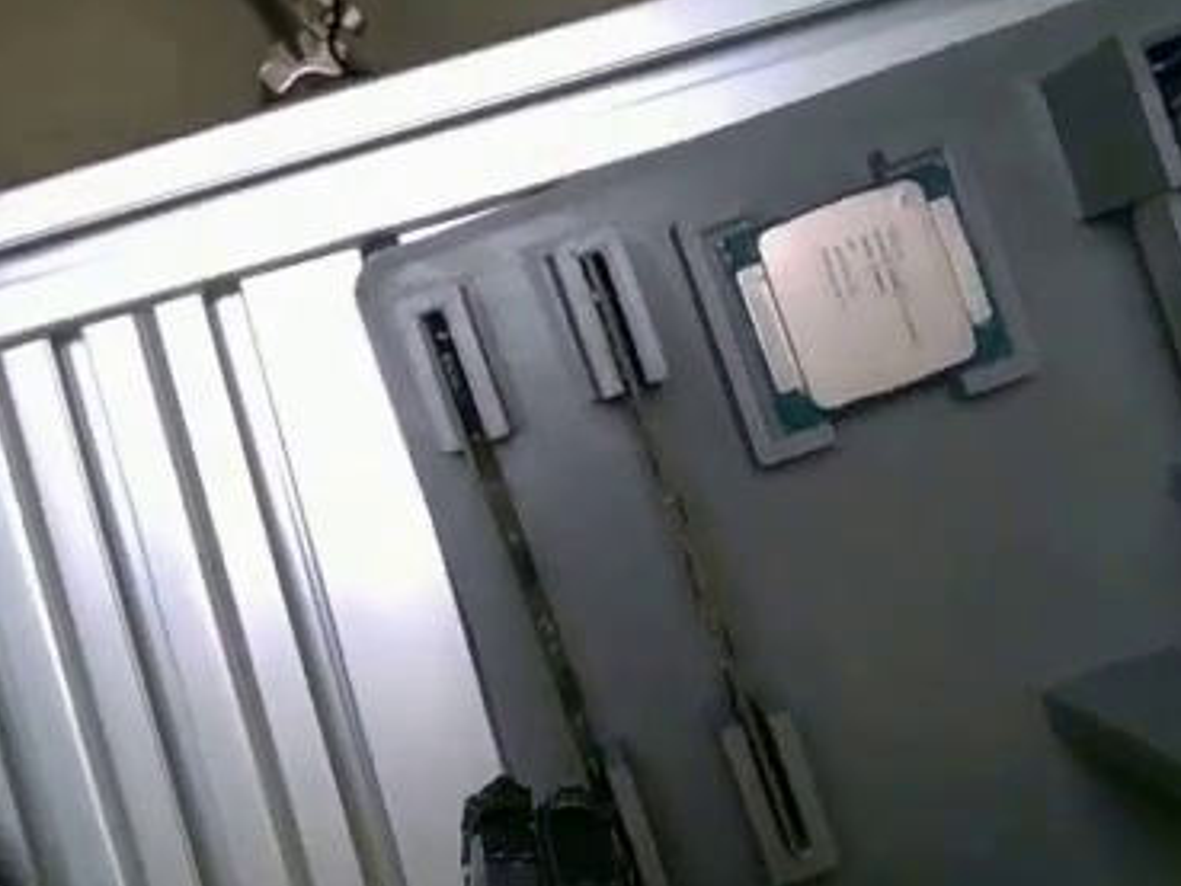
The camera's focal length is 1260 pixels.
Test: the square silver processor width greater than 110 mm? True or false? false
